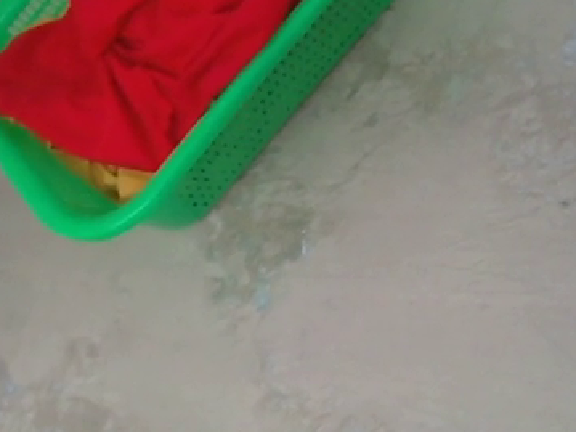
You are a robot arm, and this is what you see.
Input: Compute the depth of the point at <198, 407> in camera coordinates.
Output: 0.41 metres
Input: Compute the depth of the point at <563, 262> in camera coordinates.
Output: 0.35 metres
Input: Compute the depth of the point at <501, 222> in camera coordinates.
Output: 0.37 metres
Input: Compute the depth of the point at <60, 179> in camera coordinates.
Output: 0.42 metres
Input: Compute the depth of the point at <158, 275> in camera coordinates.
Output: 0.46 metres
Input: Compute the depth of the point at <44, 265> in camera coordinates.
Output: 0.51 metres
